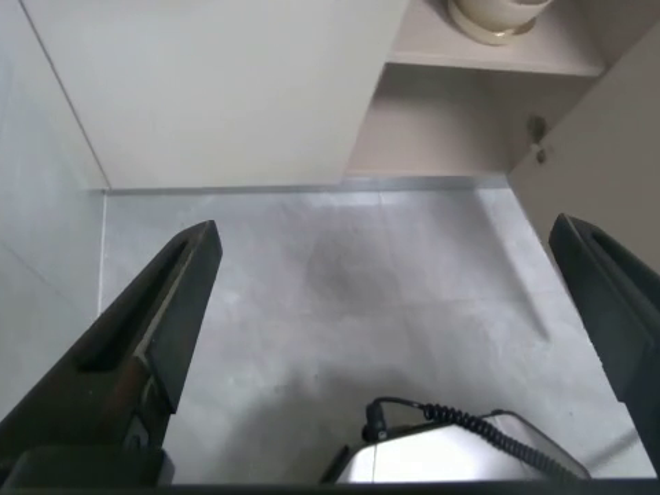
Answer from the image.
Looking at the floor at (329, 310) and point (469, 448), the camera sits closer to point (469, 448).
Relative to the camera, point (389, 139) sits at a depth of 86.9 cm.
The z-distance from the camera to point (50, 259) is 57.3 cm.
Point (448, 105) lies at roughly 94.0 cm from the camera.
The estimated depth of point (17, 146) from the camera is 48.8 cm.
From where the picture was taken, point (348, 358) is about 82.2 cm away.
